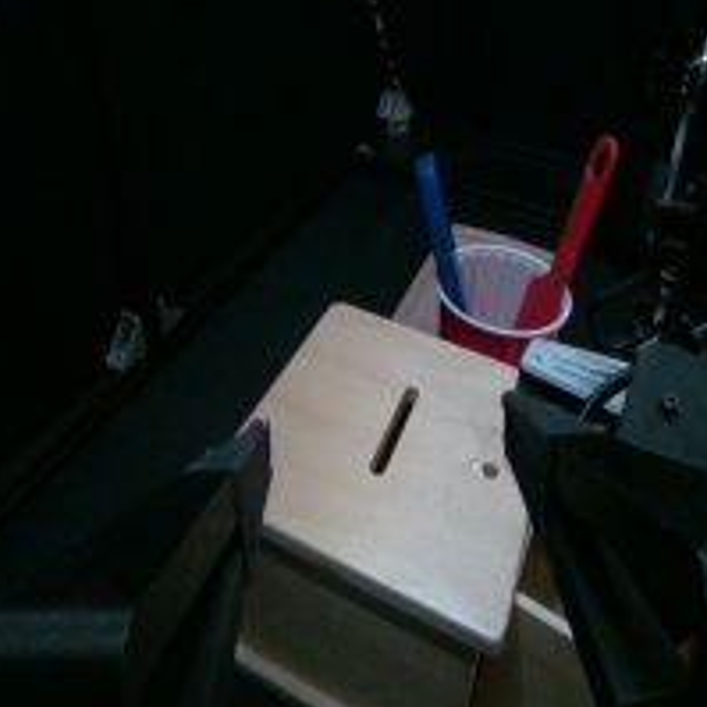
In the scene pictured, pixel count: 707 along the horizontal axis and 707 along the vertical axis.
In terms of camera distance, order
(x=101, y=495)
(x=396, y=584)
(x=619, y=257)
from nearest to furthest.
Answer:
(x=396, y=584), (x=101, y=495), (x=619, y=257)

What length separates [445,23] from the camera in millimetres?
738

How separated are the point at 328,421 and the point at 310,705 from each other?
102mm

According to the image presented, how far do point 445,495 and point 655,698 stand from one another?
0.487 ft

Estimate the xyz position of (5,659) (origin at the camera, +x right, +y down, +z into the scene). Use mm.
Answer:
(-44, 29, 71)

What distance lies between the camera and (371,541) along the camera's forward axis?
0.231 meters

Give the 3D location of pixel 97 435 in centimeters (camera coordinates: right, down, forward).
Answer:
(-17.8, 4.3, 39.6)

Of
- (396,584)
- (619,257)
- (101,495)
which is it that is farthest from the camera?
(619,257)

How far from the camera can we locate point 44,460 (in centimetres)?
36.6

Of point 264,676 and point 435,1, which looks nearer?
point 264,676

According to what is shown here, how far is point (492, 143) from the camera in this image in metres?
0.751

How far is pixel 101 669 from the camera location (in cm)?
7.1

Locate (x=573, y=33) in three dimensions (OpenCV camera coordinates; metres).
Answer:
(0.271, -0.296, 0.668)

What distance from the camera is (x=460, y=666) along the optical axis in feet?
0.730

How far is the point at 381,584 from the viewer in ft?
0.721

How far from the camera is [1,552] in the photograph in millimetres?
335

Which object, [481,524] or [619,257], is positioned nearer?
[481,524]

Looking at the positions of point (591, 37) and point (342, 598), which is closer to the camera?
point (342, 598)

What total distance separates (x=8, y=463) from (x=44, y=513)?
0.110 ft

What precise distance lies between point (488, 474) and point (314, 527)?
8.2 centimetres

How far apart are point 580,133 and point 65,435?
2.096 ft

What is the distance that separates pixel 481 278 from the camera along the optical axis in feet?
1.301

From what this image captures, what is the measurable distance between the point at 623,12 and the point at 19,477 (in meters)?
0.695
